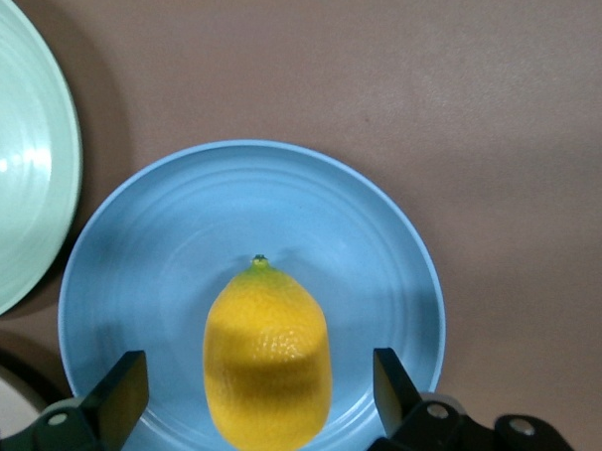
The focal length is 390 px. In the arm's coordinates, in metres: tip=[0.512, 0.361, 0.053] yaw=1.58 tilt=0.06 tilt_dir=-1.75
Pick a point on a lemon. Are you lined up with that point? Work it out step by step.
Lemon: pixel (266, 367)
Where the gripper would land: (261, 354)
Gap right in the picture ≈ 0.004 m
Gap up in the picture ≈ 0.000 m
Picture right, in the arm's axes = (cos(yaw), sin(yaw)) = (cos(1.58), sin(1.58)) = (-0.009, 1.000)
Picture up, in the arm's axes = (-sin(yaw), cos(yaw)) = (-1.000, -0.009)
Move = gap right * picture right + gap up * picture up = 0.004 * (-0.009, 1.000) + 0.000 * (-1.000, -0.009) = (0.000, 0.004) m
Target = tip + move = (0.512, 0.361) + (0.000, 0.004) = (0.512, 0.365) m
Distance to move = sqrt(0.000^2 + 0.004^2) = 0.004 m
Lined up (within 0.02 m)? 0.004 < 0.02, so yes
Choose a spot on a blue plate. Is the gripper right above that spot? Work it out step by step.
Blue plate: pixel (363, 222)
Where the gripper would land: (261, 354)
Gap right in the picture ≈ 0.049 m
Gap up in the picture ≈ 0.052 m
Picture right, in the arm's axes = (cos(yaw), sin(yaw)) = (cos(1.58), sin(1.58)) = (-0.009, 1.000)
Picture up, in the arm's axes = (-sin(yaw), cos(yaw)) = (-1.000, -0.009)
Move = gap right * picture right + gap up * picture up = 0.049 * (-0.009, 1.000) + 0.052 * (-1.000, -0.009) = (-0.052, 0.049) m
Target = tip + move = (0.512, 0.361) + (-0.052, 0.049) = (0.460, 0.410) m
Distance to move = sqrt((-0.052)^2 + 0.049^2) = 0.071 m
Lined up (within 0.02 m)? 0.071 >= 0.02, so no
